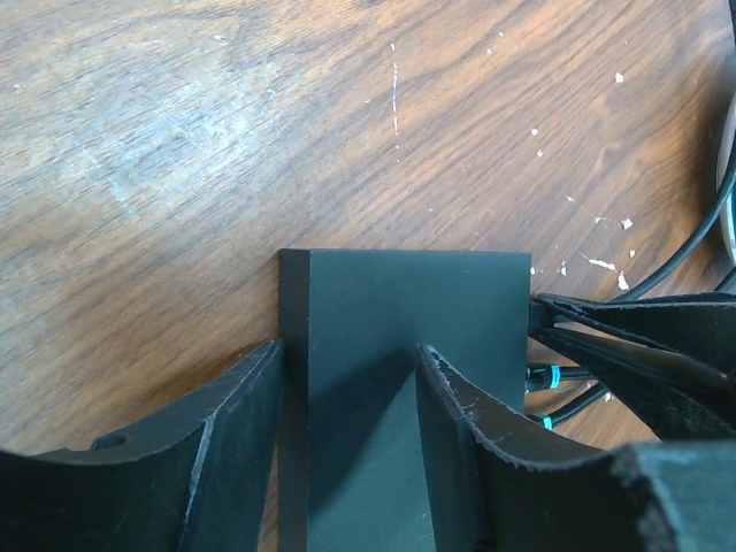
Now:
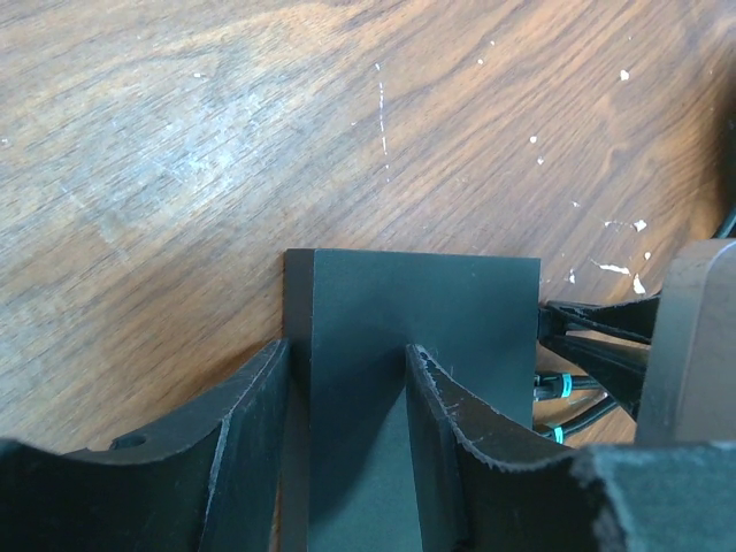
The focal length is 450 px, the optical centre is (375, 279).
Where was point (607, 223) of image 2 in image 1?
[598, 219]
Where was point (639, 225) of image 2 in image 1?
[626, 224]
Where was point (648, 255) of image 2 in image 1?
[632, 253]
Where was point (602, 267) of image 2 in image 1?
[590, 261]
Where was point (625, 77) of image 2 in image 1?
[619, 80]
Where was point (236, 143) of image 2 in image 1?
[252, 110]
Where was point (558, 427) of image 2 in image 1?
[546, 417]
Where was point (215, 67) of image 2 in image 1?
[235, 31]
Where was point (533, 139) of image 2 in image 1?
[534, 132]
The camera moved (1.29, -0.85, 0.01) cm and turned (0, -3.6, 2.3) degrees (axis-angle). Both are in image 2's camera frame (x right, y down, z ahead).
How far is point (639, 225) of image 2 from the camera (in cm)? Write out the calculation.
Match in image 1: (626, 224)
Lens distortion: small
With the camera's turn undone = (626, 224) rotated by (0, 3.6, -2.3) degrees = (662, 211)
Parallax in x = 662 - 639 = 23 px
Pixels from centre = 662 - 375 = 287 px
Depth = (focal length * move right - pixels from centre * move ahead) / parallax = (450 * 1.29 - 287 * 0.01) / 23 = (580.5 - 2.87) / 23 = 577.63 / 23 = 25.1 cm
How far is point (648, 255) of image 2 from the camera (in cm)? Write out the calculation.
Match in image 1: (632, 253)
Lens distortion: small
With the camera's turn undone = (632, 253) rotated by (0, 3.6, -2.3) degrees = (670, 241)
Parallax in x = 670 - 648 = 22 px
Pixels from centre = 670 - 375 = 295 px
Depth = (focal length * move right - pixels from centre * move ahead) / parallax = (450 * 1.29 - 295 * 0.01) / 22 = (580.5 - 2.95) / 22 = 577.55 / 22 = 26.3 cm
